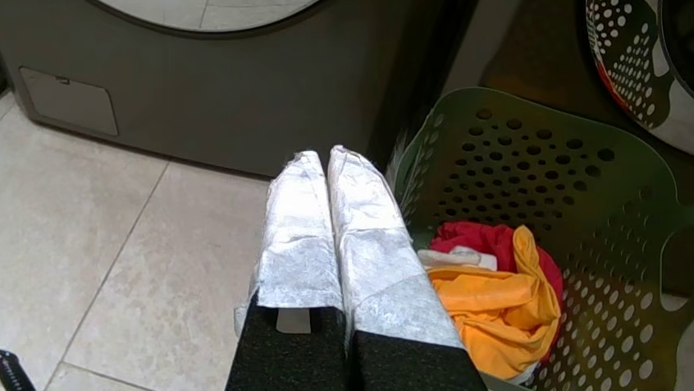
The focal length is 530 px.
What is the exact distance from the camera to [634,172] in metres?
0.71

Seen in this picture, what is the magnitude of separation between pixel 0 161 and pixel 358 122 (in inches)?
25.68

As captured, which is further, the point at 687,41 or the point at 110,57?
the point at 110,57

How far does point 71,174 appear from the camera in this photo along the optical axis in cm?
90.6

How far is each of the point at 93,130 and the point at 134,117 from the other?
0.11 meters

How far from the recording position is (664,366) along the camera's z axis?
20.81 inches

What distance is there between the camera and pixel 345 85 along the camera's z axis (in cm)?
78.2

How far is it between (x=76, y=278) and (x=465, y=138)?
24.67 inches

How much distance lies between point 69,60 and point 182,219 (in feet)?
1.04

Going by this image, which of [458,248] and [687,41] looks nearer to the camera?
[687,41]

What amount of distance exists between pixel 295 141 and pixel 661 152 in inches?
19.99

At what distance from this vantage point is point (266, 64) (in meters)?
0.76

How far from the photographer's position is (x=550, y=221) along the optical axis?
0.83 m

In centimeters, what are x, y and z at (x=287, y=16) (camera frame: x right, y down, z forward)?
(-8.0, -23.5, 68.9)

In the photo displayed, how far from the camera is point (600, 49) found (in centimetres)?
62.0

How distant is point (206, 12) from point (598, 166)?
558 mm

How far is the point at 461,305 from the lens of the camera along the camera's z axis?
0.69 metres

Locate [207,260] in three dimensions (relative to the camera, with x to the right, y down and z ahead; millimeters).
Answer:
(-230, 107, 854)

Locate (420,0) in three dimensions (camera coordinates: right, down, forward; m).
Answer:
(0.089, -0.242, 0.670)

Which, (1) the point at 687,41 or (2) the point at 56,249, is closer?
(1) the point at 687,41

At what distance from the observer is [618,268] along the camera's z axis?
700mm
